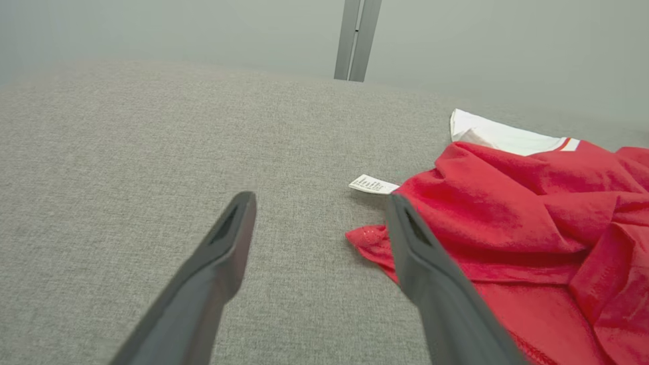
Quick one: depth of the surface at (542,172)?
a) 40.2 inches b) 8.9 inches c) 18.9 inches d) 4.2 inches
b)
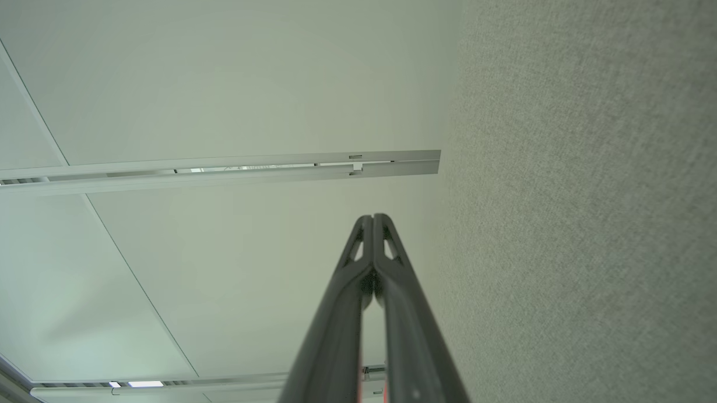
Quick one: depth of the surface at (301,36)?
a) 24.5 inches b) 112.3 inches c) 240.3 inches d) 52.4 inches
a)
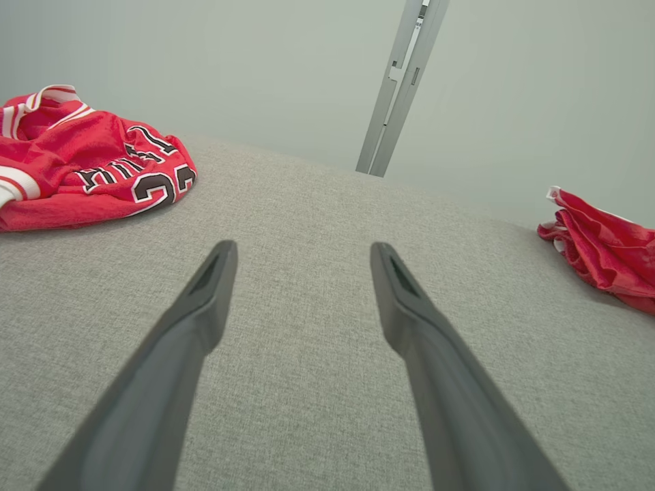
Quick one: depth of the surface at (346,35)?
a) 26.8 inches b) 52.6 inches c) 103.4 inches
a)
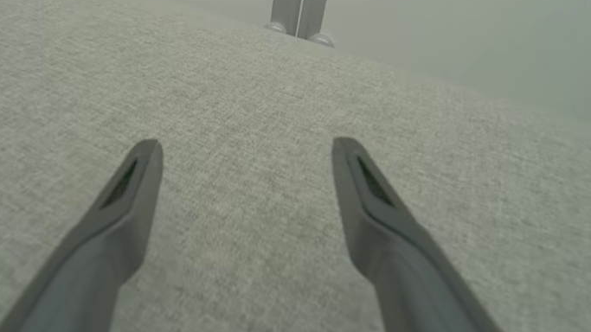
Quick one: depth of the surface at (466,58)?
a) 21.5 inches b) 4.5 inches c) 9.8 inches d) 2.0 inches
a)
